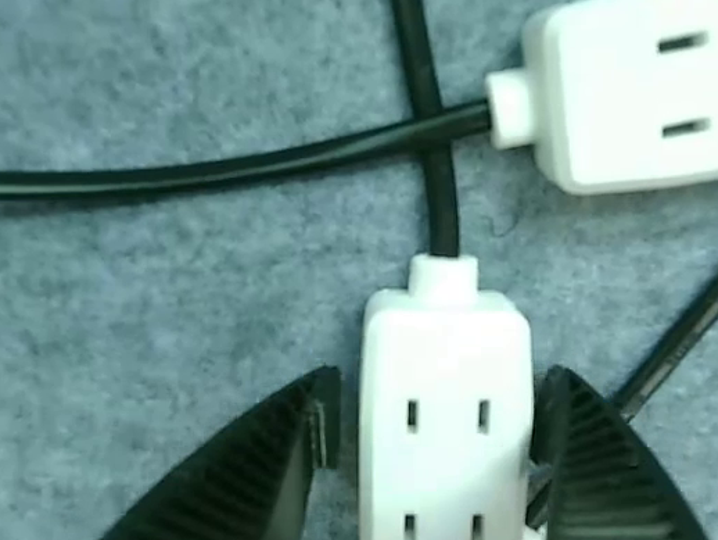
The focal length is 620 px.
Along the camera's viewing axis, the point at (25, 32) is 10.7 cm out.
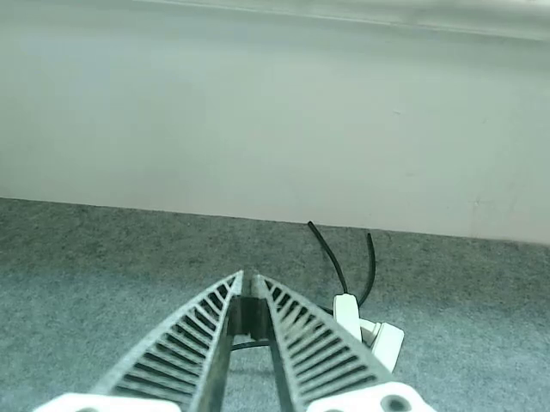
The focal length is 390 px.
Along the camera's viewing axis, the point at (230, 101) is 36.3 cm out.
